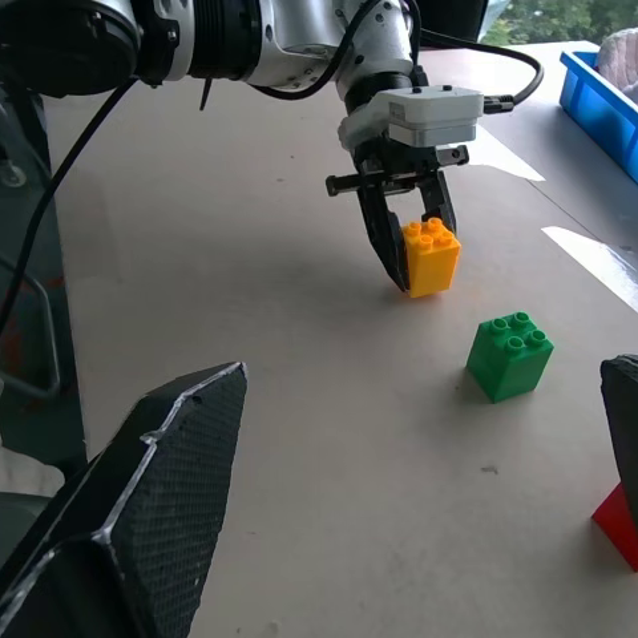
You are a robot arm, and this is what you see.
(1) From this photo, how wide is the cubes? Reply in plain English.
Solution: About 4.8 cm.
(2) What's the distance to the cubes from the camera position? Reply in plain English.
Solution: I'd estimate 27.5 cm.
